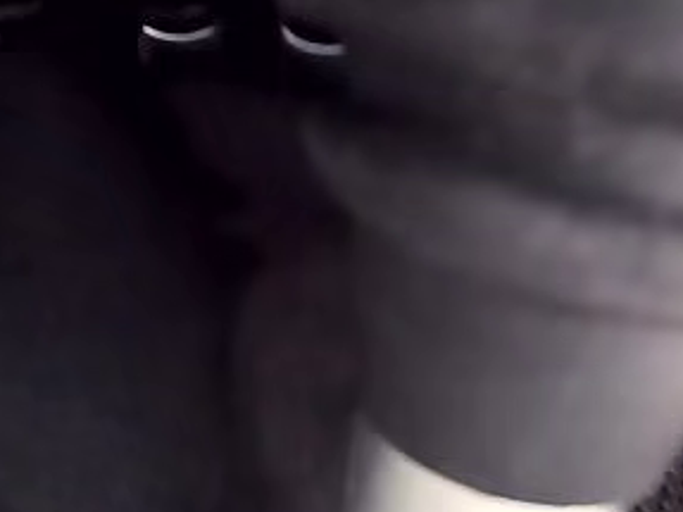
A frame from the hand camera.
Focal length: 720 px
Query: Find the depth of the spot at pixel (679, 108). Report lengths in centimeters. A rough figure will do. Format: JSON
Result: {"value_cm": 5}
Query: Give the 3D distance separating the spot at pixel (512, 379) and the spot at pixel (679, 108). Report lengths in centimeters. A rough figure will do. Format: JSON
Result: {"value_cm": 2}
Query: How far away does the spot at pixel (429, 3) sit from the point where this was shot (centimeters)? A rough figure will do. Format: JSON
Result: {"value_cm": 5}
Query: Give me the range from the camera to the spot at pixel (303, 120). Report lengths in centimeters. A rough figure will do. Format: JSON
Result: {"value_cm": 6}
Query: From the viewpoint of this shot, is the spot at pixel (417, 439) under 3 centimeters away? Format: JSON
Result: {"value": false}
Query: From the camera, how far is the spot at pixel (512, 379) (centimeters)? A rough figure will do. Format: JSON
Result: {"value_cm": 6}
